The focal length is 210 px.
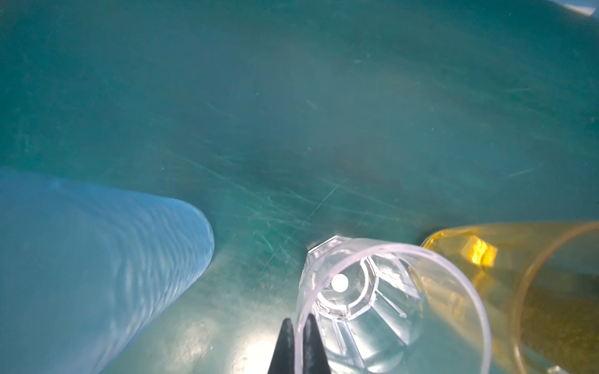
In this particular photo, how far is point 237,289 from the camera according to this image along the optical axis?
0.567ft

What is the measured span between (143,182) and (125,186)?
1.5 centimetres

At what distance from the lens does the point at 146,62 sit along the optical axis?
0.561 feet

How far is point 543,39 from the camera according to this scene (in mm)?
177

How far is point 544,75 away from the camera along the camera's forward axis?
0.580 feet

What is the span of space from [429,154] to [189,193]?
20.1cm

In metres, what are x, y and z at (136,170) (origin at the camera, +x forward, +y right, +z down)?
(0.171, -0.130, -0.027)

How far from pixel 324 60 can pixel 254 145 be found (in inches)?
3.49

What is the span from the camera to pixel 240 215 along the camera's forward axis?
0.566 feet

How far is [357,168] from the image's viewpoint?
0.572 ft

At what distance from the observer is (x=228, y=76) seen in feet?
0.565

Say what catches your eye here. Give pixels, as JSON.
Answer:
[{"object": "yellow glass", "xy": [505, 275]}, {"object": "tall pale blue glass", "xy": [97, 259]}, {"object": "short clear faceted glass", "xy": [373, 301]}]

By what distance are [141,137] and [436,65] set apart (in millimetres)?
251

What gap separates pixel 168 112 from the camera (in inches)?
6.75

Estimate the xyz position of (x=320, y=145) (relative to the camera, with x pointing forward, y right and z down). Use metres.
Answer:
(0.174, 0.021, -0.046)
